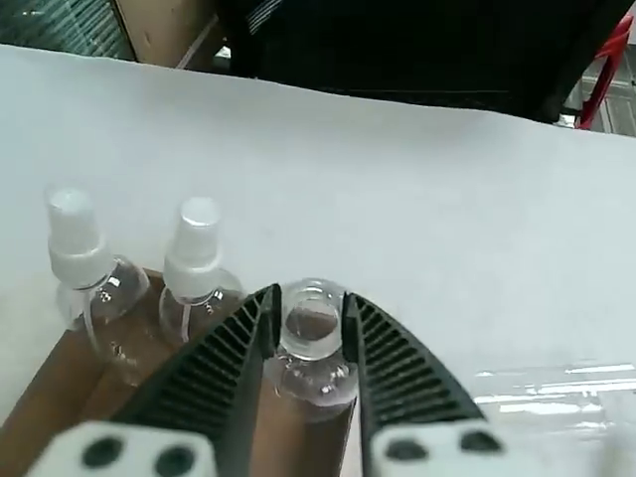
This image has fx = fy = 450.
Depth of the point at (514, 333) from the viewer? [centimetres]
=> around 28.2 centimeters
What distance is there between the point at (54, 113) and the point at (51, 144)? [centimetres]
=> around 4.5 centimeters
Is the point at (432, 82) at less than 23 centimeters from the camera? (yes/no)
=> no
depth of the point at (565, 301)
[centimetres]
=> around 29.2 centimeters
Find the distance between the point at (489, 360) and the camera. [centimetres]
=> around 27.3 centimeters
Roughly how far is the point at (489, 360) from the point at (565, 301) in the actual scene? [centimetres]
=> around 6.8 centimeters
